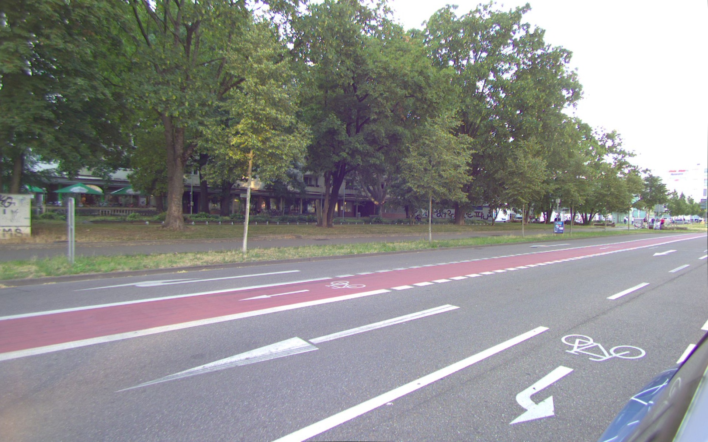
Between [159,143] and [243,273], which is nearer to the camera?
[243,273]

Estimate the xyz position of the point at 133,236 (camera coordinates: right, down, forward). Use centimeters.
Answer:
(-879, 77, 1492)

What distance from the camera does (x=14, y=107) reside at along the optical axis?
1018cm

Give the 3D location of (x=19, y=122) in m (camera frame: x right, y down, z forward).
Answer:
(-8.89, -2.45, 9.87)

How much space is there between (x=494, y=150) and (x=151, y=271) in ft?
83.5

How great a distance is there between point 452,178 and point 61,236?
16.8m

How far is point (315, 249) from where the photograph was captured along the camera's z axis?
1470cm

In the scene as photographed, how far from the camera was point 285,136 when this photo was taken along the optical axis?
1181 centimetres

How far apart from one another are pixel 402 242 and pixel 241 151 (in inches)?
377

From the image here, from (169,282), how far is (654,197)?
62.1 meters

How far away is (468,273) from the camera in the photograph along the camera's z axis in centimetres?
960

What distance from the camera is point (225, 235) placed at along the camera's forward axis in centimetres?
1705

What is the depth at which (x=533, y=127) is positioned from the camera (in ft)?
85.3

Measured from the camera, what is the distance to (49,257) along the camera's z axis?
409 inches

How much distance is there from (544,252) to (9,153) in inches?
773

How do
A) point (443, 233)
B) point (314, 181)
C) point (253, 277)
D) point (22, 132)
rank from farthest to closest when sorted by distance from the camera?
point (314, 181)
point (443, 233)
point (22, 132)
point (253, 277)

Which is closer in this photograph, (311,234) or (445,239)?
(311,234)

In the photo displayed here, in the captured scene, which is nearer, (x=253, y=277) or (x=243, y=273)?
(x=253, y=277)

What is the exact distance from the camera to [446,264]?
37.2 feet

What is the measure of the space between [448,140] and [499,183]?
15.5 metres

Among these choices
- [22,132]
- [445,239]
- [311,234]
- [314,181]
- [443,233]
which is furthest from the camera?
[314,181]

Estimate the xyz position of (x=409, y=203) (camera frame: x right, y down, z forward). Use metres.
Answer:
(4.52, -0.99, 27.67)

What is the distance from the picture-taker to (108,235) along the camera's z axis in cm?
1451
